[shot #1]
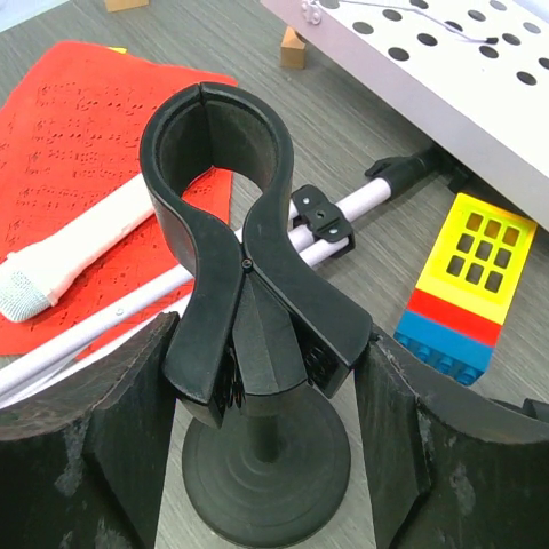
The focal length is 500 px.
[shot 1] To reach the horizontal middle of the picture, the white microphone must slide right.
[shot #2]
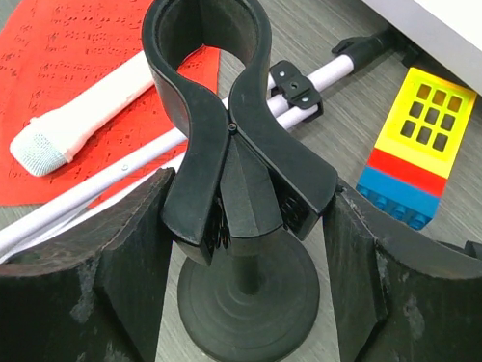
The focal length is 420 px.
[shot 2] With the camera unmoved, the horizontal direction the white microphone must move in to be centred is right.
